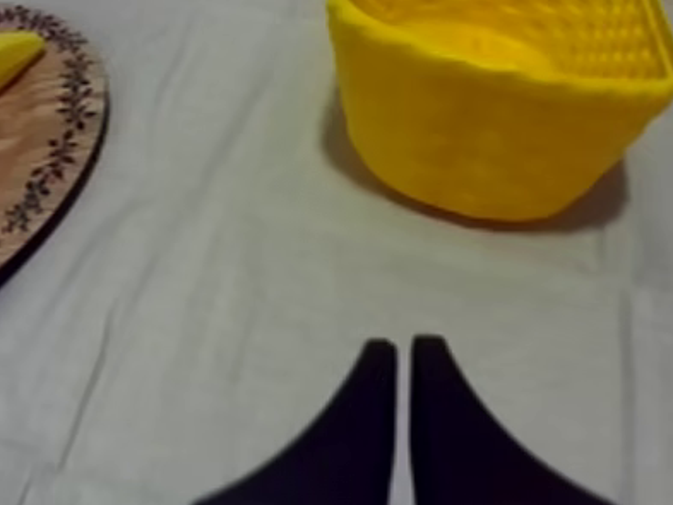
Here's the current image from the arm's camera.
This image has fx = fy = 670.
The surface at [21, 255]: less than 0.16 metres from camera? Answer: no
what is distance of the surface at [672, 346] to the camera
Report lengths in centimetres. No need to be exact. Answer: The depth is 31 centimetres.
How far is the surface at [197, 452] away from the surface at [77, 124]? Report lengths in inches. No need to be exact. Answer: Roughly 8 inches.
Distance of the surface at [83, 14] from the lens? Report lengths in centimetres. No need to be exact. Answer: About 45 centimetres from the camera.
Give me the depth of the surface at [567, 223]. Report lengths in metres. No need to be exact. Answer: 0.36 metres from the camera.
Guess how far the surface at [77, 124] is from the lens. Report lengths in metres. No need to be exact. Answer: 0.36 metres or so.
